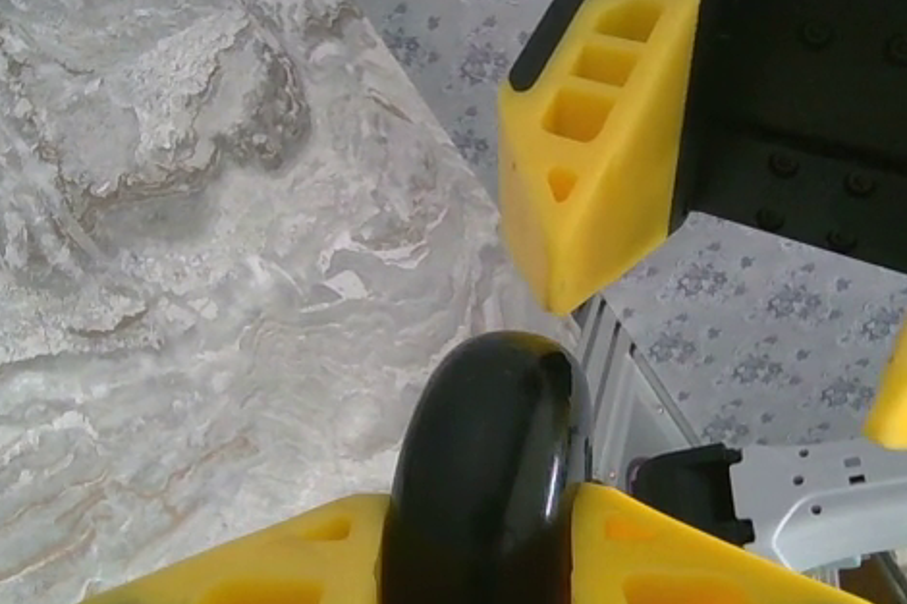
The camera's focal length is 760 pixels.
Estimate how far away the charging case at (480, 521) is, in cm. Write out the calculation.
True span: about 2.0 cm
Endpoints: (388, 509), (568, 533)
Apparent span = sqrt((568 - 388)^2 + (533 - 509)^2) = 182 px
Depth = focal length * true span / apparent span = 760 * 2.0 / 182 = 8.4 cm
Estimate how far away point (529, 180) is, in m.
0.109
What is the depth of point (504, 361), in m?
0.090
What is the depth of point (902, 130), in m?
0.126
